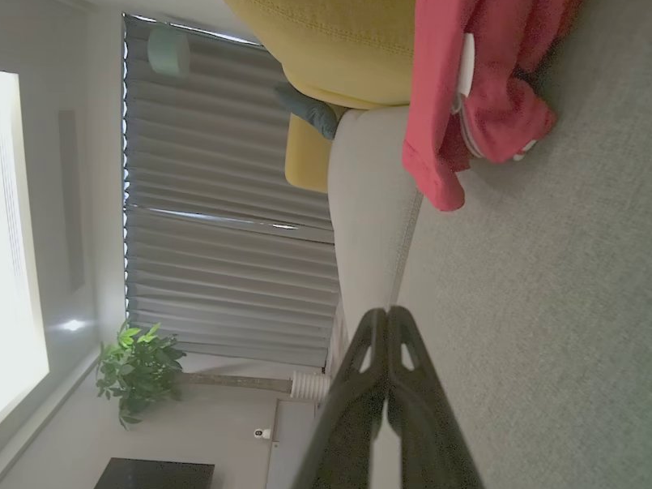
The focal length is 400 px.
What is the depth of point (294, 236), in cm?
401.4
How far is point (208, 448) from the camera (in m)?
3.185
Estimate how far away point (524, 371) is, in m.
0.193
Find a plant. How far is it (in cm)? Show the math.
Pixel: (140, 368)
Opposite edges: (99, 390), (175, 347)
Apparent span = √((175 − 99)² + (390 − 347)²) = 87 px
Actual span ≈ 73.2 cm
Distance from the camera = focal length × actual span / apparent span = 400 × 73.2 / 87 = 336.6 cm
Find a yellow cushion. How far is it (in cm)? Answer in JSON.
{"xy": [327, 14], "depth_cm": 46.5}
